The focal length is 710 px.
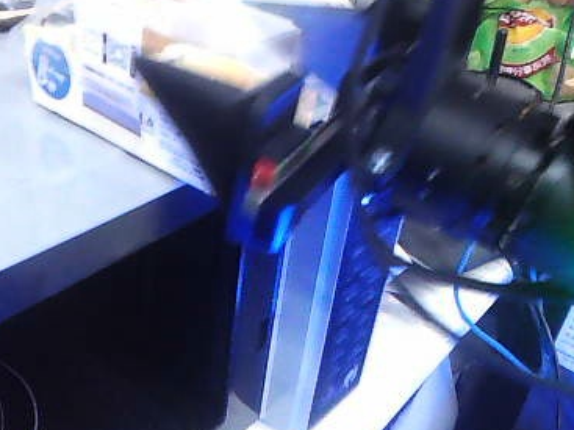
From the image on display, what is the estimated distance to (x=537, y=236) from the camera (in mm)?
247

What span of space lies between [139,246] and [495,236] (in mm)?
145

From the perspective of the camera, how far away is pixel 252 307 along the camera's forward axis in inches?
18.44

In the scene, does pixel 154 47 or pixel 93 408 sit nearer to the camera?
pixel 154 47

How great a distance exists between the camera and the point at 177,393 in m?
0.494

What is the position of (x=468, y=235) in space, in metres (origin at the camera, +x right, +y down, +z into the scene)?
(0.065, 0.008, 0.260)

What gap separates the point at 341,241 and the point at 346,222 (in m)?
0.013

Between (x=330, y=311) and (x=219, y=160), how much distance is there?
0.211 meters

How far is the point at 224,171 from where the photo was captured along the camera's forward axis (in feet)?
0.860

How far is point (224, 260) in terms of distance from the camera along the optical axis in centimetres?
40.8

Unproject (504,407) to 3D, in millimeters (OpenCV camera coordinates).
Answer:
(266, 236, 875)

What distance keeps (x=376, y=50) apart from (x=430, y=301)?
0.453 meters

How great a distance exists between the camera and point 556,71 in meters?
0.975

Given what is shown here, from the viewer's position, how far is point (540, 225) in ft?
0.805

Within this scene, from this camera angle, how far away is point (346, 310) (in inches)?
18.52

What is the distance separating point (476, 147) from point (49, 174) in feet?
0.577

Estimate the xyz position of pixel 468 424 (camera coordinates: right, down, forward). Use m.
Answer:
(0.232, 0.269, 0.913)

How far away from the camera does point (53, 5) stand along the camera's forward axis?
32.2 centimetres

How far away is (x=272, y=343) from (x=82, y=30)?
0.249 meters

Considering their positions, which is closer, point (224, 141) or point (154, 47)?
point (224, 141)

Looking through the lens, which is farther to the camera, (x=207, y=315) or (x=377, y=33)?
(x=207, y=315)

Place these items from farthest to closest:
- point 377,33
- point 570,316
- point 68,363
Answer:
point 570,316
point 68,363
point 377,33

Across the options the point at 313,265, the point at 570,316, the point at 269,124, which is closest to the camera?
the point at 269,124
